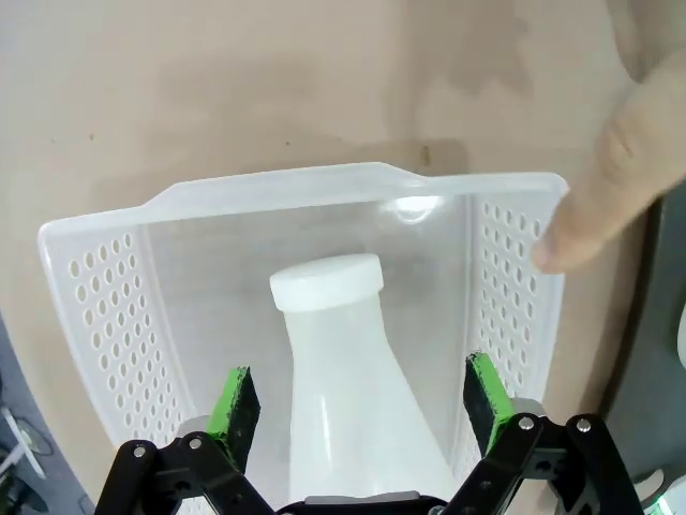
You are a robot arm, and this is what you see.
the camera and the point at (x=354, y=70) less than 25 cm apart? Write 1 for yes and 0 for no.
1
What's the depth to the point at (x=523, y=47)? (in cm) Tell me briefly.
From where the picture was taken, the point at (x=523, y=47) is about 17.1 cm away.
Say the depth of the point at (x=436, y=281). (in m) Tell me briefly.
The point at (x=436, y=281) has a depth from the camera of 0.206 m.
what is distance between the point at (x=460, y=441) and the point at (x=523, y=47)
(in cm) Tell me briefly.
The point at (x=460, y=441) and the point at (x=523, y=47) sit about 24.8 cm from each other.
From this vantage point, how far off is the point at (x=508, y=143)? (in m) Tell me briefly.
The estimated depth of the point at (x=508, y=143) from the camera is 0.187 m.
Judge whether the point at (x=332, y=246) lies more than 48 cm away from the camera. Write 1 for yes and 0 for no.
0
